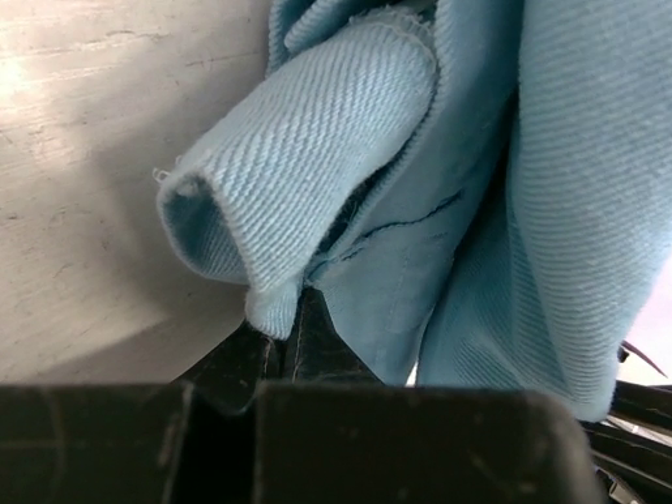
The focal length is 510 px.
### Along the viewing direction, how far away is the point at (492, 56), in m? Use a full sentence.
The point at (492, 56) appears at a camera distance of 0.10 meters.

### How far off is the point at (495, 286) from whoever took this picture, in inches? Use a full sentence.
From the lens, the point at (495, 286) is about 6 inches away.

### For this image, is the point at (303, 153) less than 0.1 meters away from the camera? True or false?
True.

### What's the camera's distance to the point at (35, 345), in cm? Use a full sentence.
From where the picture was taken, the point at (35, 345) is about 9 centimeters away.

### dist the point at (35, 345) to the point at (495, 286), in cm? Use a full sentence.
Measured in 3D, the distance from the point at (35, 345) to the point at (495, 286) is 11 centimeters.

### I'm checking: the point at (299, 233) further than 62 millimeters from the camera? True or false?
True.

